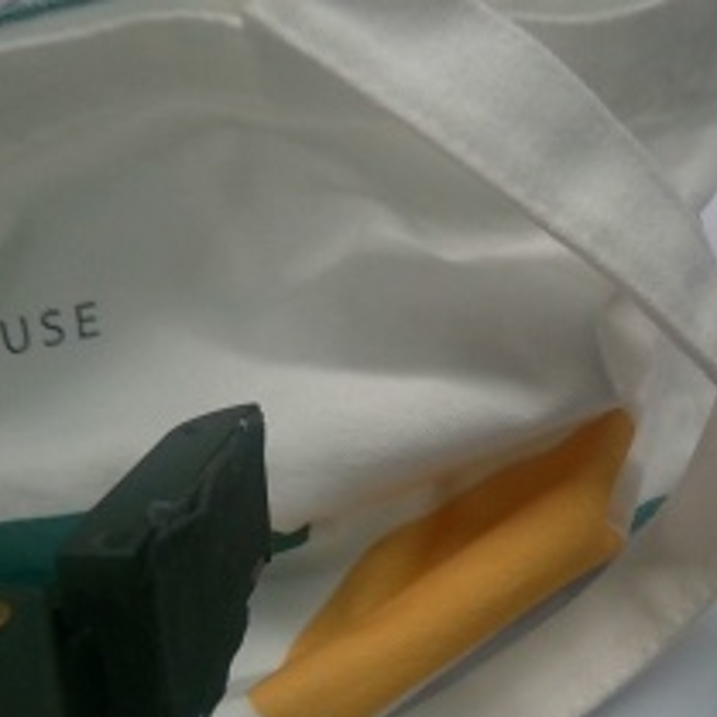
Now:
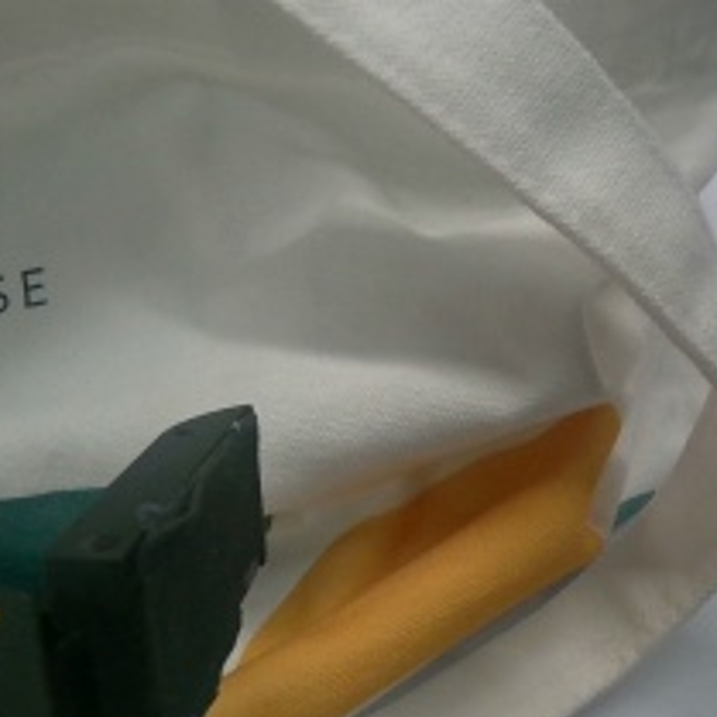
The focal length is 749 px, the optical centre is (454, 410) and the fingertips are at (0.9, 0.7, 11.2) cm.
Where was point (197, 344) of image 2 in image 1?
[240, 366]
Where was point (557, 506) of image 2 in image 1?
[577, 506]
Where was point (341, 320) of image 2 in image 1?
[372, 339]
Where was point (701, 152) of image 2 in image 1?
[701, 176]
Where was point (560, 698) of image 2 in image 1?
[588, 688]
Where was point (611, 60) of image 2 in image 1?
[614, 96]
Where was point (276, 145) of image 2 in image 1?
[311, 184]
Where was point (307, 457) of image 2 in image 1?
[345, 465]
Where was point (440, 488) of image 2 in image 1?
[468, 495]
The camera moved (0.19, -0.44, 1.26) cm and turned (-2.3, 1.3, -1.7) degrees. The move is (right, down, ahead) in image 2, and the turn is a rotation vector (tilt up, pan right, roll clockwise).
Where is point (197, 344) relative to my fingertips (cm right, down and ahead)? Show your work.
Same point in image 1: (240, 366)
Lens distortion: small
Without the rotation = (240, 366) rotated by (2.3, -1.3, 1.7) degrees = (223, 329)
Disparity in x = 223 - 197 = 26 px
Pixels from centre = 223 - 454 = -231 px
Depth = (focal length * move right - pixels from centre * move ahead) / disparity = (749 * 0.19 - (-231) * 1.26) / 26 = (142.31 - (-291.06)) / 26 = 433.37 / 26 = 16.7 cm
Right of the camera = (x - centre x) * depth / focal length = (197 - 454) * 16.7 / 749 = -5.7 cm
Down from the camera = (y - centre y) * depth / focal length = (344 - 410) * 16.7 / 749 = -1.5 cm
Offset = (right, down, depth) - fingertips = (-5.7, -1.5, 16.7) - (0.9, 0.7, 11.2) = (-6.6, -2.2, 5.5) cm
Would the fingertips close on that exact spot? no
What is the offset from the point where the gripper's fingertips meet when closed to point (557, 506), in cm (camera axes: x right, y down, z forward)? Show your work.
Same point in image 1: (577, 506)
Lens distortion: small
Without the rotation = (577, 506) rotated by (2.3, -1.3, 1.7) degrees = (557, 479)
Disparity in y = 479 - 506 = -27 px
Pixels from centre = 479 - 410 = 69 px
Depth = (focal length * move down - pixels from centre * move ahead) / disparity = (749 * (-0.44) - 69 * 1.26) / (-27) = (-329.56 - 86.94) / (-27) = -416.5 / (-27) = 15.4 cm
Right of the camera = (x - centre x) * depth / focal length = (557 - 454) * 15.4 / 749 = 2.1 cm
Down from the camera = (y - centre y) * depth / focal length = (506 - 410) * 15.4 / 749 = 2.0 cm
Offset = (right, down, depth) - fingertips = (2.1, 2.0, 15.4) - (0.9, 0.7, 11.2) = (1.2, 1.3, 4.2) cm
Would the fingertips close on that exact spot? no
